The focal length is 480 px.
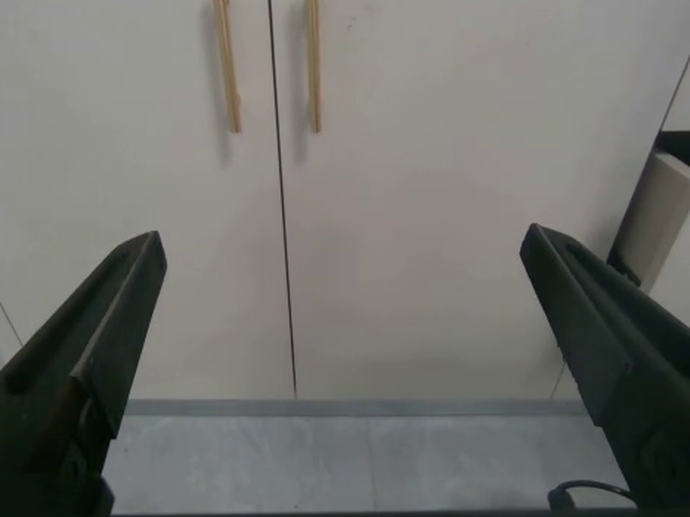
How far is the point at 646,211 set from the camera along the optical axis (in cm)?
52.5

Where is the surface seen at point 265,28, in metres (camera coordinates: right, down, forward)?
(-0.068, -0.194, 0.403)

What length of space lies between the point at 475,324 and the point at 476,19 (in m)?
0.356

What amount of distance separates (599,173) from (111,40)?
0.478m

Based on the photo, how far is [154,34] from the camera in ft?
1.309

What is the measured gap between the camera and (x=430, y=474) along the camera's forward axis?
704mm

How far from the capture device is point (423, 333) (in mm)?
626

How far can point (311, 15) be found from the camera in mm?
382

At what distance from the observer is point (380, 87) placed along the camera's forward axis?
1.438 feet

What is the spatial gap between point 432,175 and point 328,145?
4.29 inches

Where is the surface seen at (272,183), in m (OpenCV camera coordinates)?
(-0.075, -0.077, 0.490)

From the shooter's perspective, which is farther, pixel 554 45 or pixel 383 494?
pixel 383 494

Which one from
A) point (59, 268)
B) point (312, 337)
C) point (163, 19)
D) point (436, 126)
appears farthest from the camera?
point (312, 337)

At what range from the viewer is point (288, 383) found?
677mm

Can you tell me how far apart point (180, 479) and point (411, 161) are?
21.95 inches

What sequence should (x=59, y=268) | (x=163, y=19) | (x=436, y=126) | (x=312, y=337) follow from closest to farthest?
(x=163, y=19) → (x=436, y=126) → (x=59, y=268) → (x=312, y=337)

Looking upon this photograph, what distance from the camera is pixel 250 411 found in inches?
29.09

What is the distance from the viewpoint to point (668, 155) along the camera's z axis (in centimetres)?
49.5

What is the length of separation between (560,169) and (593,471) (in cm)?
48.5

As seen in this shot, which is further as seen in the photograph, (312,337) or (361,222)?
(312,337)

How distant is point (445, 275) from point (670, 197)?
0.231 meters

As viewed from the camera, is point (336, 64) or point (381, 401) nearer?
point (336, 64)

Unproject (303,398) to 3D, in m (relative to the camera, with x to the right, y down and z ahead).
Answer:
(-0.061, 0.203, 0.696)
